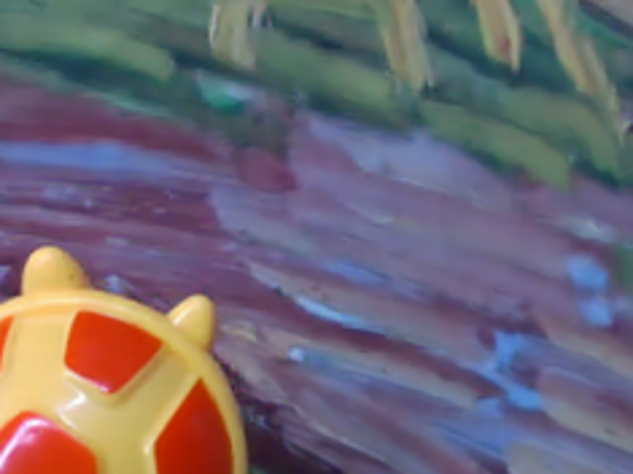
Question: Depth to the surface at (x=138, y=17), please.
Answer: ~30 cm

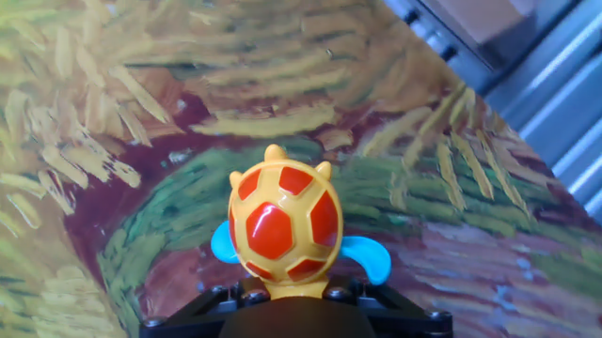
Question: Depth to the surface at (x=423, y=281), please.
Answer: ~32 cm

